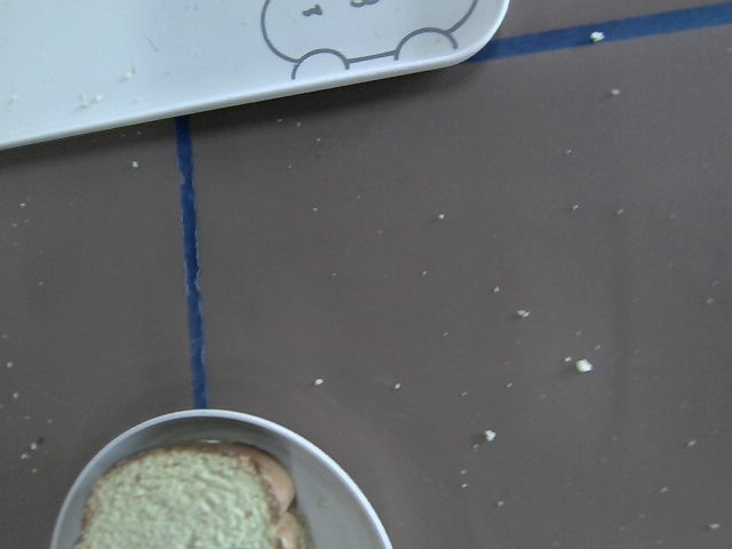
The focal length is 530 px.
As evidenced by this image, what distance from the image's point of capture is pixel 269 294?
11.61 inches

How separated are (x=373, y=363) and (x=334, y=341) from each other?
0.024 metres

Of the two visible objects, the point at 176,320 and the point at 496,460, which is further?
the point at 176,320

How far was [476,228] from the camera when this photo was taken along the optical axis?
27.1cm

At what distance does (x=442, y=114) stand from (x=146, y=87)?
17.0 centimetres

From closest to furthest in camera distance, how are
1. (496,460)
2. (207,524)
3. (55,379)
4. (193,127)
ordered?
(207,524) → (496,460) → (193,127) → (55,379)

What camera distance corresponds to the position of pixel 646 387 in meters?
0.257

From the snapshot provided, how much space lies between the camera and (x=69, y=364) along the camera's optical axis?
1.055ft

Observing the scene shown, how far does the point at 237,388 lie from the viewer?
300 millimetres

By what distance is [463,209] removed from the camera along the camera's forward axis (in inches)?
10.72

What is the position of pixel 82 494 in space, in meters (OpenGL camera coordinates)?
(-0.158, -0.123, -0.292)

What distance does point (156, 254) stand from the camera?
1.010ft

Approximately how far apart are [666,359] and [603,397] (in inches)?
1.36

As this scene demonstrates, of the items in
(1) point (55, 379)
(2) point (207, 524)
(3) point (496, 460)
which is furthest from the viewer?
(1) point (55, 379)

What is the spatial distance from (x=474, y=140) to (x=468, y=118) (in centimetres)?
1.2

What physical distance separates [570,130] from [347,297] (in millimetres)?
141

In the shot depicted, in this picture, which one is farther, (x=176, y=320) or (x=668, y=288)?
(x=176, y=320)

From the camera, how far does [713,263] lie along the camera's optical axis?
0.820 feet

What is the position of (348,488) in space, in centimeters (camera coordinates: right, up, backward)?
(-1.0, -11.0, -27.0)

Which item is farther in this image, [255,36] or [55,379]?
[55,379]

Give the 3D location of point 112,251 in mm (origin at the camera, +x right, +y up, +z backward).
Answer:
(-151, 13, -314)

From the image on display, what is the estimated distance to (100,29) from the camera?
30.9cm

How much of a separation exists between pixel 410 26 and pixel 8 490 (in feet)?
1.209
